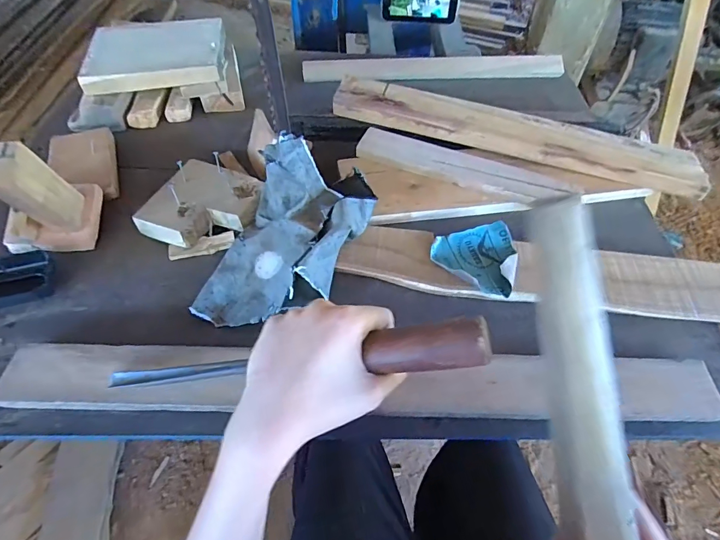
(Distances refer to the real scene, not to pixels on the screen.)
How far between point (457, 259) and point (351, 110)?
0.257 m

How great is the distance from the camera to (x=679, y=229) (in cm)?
153.2

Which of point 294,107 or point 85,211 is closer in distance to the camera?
point 85,211

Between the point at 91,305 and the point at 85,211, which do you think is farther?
the point at 85,211

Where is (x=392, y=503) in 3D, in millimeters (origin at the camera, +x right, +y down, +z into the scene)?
(45, 317, 551)

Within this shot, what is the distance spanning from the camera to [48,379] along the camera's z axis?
0.335m

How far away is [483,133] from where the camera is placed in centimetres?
51.3

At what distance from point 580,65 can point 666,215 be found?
0.796 metres

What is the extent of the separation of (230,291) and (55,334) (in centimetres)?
15.1

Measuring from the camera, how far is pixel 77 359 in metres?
0.348

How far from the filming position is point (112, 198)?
470 mm

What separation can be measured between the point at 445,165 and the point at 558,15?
2.967 feet

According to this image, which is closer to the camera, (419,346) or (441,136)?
(419,346)

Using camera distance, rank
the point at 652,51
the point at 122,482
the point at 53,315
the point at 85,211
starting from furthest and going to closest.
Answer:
the point at 652,51, the point at 122,482, the point at 85,211, the point at 53,315

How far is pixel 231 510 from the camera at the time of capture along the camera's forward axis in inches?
9.61

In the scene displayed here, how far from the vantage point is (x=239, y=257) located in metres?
0.402

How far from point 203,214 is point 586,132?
483mm

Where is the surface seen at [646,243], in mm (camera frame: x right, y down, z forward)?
(351, -33, 486)

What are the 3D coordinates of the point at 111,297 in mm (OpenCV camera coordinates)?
(-236, 25, 393)

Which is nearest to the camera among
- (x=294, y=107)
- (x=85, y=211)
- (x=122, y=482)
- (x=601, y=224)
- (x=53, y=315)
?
(x=53, y=315)

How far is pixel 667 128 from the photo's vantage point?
1.119 metres

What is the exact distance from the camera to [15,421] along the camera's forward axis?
1.068 ft

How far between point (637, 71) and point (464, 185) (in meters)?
1.147
